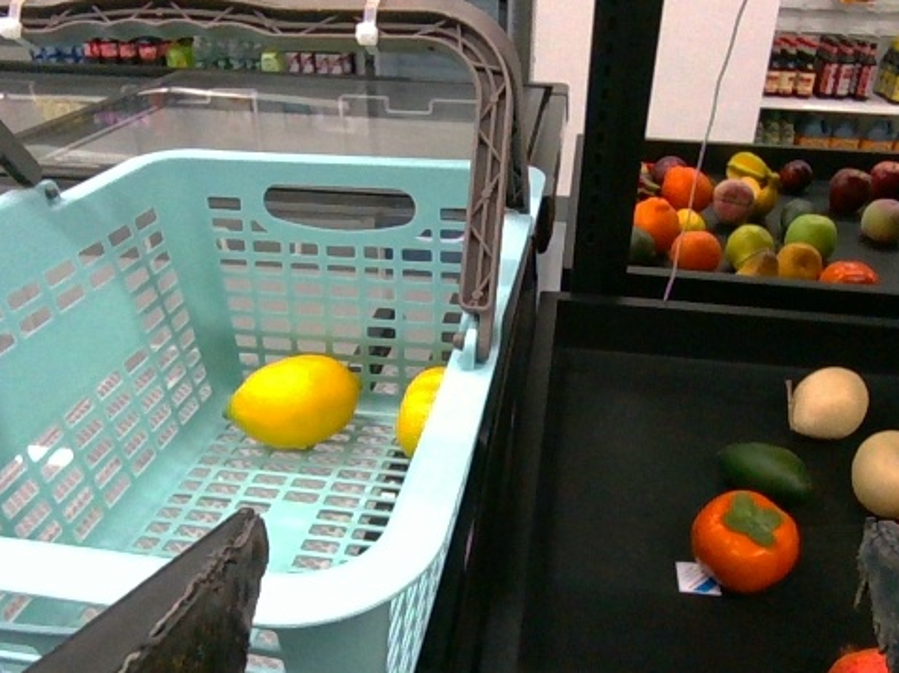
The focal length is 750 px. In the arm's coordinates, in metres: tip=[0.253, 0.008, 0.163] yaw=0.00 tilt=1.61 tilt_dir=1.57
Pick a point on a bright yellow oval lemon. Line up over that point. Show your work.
Bright yellow oval lemon: pixel (294, 401)
Where the gripper would land: below the picture
Gap right in the picture ≈ -0.133 m
Gap up in the picture ≈ 0.354 m
Picture right, in the arm's axes = (cos(yaw), sin(yaw)) = (cos(0.00), sin(0.00)) = (1.000, 0.000)
Picture up, in the arm's axes = (-sin(yaw), cos(yaw)) = (0.000, 1.000)
Move = gap right × picture right + gap up × picture up = -0.133 × (1.000, 0.000) + 0.354 × (0.000, 1.000) = (-0.133, 0.354) m
Target = tip + move = (0.253, 0.008) + (-0.133, 0.354) = (0.120, 0.362) m
Distance to move = √((-0.133)² + 0.354²) = 0.378 m
Lined up before the move (within 0.02 m)? 0.378 ≥ 0.02, so no
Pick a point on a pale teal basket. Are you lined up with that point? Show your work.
Pale teal basket: pixel (10, 561)
Where the gripper would land: below the picture
Gap right in the picture ≈ -0.128 m
Gap up in the picture ≈ 0.066 m
Picture right, in the arm's axes = (cos(yaw), sin(yaw)) = (cos(0.00), sin(0.00)) = (1.000, 0.000)
Picture up, in the arm's axes = (-sin(yaw), cos(yaw)) = (0.000, 1.000)
Move = gap right × picture right + gap up × picture up = -0.128 × (1.000, 0.000) + 0.066 × (0.000, 1.000) = (-0.128, 0.066) m
Target = tip + move = (0.253, 0.008) + (-0.128, 0.066) = (0.125, 0.074) m
Distance to move = √((-0.128)² + 0.066²) = 0.144 m
Lined up (within 0.02 m)? 0.144 ≥ 0.02, so no
